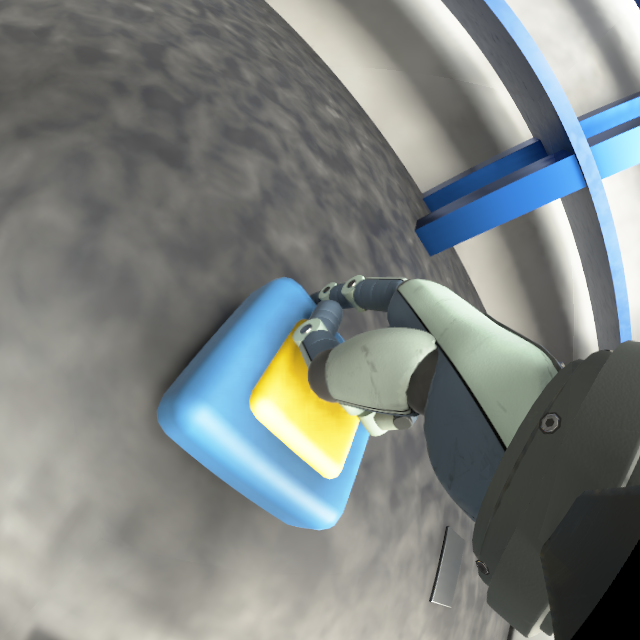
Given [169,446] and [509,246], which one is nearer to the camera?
[169,446]

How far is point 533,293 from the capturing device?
89.0 cm

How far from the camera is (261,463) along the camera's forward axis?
113 mm

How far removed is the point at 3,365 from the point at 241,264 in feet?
0.54

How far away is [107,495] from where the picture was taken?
0.11 metres

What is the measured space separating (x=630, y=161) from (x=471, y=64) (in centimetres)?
48.4

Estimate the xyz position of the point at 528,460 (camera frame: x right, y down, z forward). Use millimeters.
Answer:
(33, 22, 40)

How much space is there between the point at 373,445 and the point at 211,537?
0.16m

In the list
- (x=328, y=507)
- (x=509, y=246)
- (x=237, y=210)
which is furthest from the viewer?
(x=509, y=246)

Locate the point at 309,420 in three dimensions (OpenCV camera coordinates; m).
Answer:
(-0.004, 0.042, 0.130)

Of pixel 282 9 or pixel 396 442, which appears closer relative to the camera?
pixel 396 442

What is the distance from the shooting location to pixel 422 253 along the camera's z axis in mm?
548

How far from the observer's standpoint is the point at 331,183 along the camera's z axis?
0.37 meters

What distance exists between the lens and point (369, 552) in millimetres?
214

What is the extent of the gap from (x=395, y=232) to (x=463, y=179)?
340mm

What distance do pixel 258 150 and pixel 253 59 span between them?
0.717 feet

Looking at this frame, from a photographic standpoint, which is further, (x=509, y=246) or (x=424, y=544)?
(x=509, y=246)

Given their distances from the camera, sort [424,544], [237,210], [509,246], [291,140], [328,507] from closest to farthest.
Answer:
[328,507] → [237,210] → [424,544] → [291,140] → [509,246]

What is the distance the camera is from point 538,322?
3.082 feet

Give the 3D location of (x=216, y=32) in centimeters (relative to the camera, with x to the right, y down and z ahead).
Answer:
(-14.3, -39.6, 30.4)

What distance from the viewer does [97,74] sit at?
6.21 inches

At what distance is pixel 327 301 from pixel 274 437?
0.212 ft

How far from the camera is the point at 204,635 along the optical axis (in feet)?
0.34
